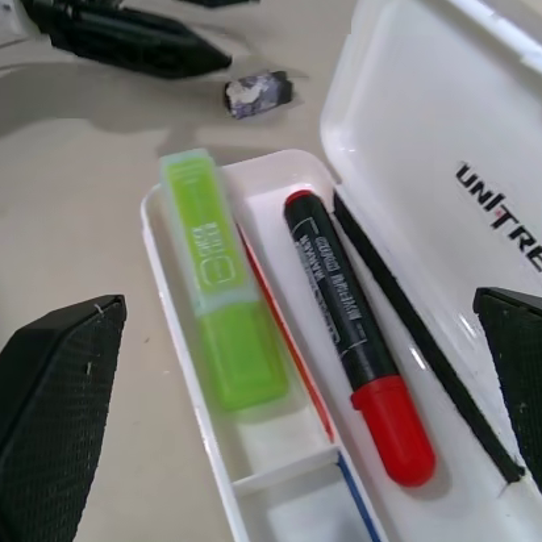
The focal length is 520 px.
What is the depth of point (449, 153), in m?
0.19
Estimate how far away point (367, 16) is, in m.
0.21
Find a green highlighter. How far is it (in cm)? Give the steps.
Location: (238, 334)
Edge pixels: (189, 286), (250, 270)
Span in the image = √((250 - 189)² + (286 - 270)²) = 63 px
Actual span ≈ 2.5 cm
Depth = focal length · actual span / span in the image = 520 · 2.5 / 63 = 20.6 cm
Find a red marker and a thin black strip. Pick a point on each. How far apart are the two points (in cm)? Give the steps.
Red marker: at (382, 400), depth ≈ 17.2 cm
Thin black strip: at (511, 470), depth ≈ 16.5 cm
Difference across the image ≈ 4.5 cm
Depth difference = 17.2 - 16.5 = 0.7 cm
Total distance = √(difference across the image² + depth difference²) = √(4.5² + 0.7²) = 4.6 cm
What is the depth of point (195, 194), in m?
0.22
